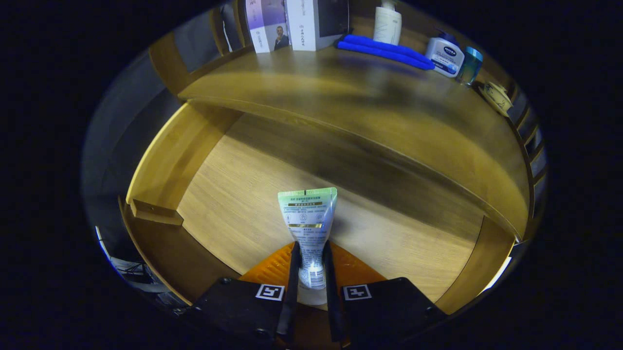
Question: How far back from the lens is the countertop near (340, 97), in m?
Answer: Close to 0.096 meters.

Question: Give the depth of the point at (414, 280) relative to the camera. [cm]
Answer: I'd estimate 14.0 centimeters.

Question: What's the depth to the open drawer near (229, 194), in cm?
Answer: Looks like 18.4 centimeters.

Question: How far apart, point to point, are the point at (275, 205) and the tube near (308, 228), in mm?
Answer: The distance is about 77 millimeters.

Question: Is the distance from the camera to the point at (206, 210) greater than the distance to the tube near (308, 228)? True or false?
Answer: True.

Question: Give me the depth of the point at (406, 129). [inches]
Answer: It's roughly 3.3 inches from the lens.

